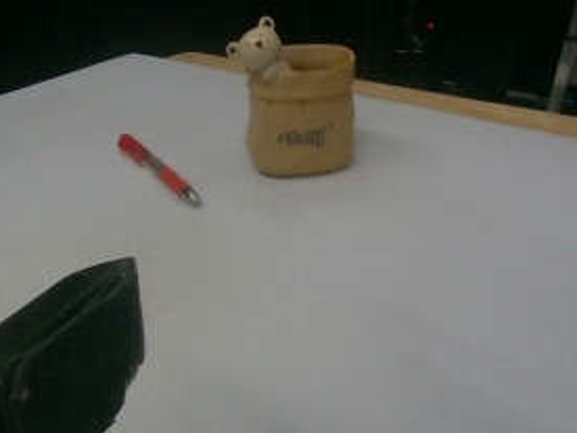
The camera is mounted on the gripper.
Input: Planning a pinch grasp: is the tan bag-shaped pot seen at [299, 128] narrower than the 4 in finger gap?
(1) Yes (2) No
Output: (1) Yes
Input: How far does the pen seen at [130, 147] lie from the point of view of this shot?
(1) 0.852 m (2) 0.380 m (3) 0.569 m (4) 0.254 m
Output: (2) 0.380 m
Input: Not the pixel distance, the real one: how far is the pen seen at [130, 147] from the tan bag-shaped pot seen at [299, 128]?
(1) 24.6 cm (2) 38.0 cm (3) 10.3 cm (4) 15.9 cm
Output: (4) 15.9 cm
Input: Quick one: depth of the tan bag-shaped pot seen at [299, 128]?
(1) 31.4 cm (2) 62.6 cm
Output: (1) 31.4 cm
